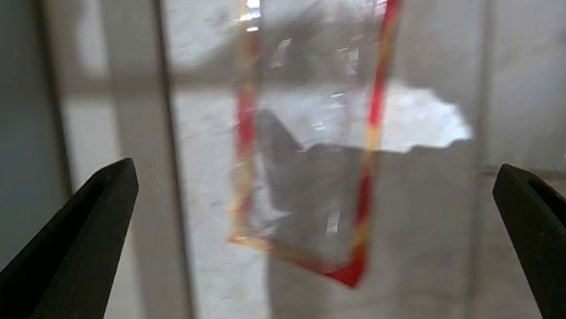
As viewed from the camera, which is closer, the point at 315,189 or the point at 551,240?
the point at 551,240

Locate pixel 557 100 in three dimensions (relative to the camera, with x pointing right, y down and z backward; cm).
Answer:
(8.8, -1.9, -15.7)

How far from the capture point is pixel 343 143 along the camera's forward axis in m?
0.195

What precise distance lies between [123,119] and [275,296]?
106 millimetres

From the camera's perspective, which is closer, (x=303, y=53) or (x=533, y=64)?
(x=533, y=64)

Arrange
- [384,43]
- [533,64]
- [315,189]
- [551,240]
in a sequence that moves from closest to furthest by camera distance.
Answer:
[551,240] → [533,64] → [384,43] → [315,189]

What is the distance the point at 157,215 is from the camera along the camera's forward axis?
0.747 ft

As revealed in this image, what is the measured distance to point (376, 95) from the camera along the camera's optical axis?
0.186m

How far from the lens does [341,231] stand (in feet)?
0.661

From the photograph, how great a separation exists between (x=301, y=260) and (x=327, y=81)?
0.079 m

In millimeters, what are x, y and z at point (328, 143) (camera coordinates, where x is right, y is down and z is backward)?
(18, -6, -198)

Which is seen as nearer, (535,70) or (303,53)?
(535,70)

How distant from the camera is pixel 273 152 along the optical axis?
0.211 m

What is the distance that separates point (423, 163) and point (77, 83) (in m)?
0.151

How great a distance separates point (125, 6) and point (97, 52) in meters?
0.024

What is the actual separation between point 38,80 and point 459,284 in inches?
7.56

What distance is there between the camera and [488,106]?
0.167 m

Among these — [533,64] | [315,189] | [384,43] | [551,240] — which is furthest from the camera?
[315,189]

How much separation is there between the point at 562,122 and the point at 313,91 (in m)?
0.090

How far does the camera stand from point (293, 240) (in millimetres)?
213

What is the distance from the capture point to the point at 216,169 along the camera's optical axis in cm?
22.6

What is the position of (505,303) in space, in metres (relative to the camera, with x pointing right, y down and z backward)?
(0.082, 0.053, -0.174)

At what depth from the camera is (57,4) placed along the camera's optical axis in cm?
20.9
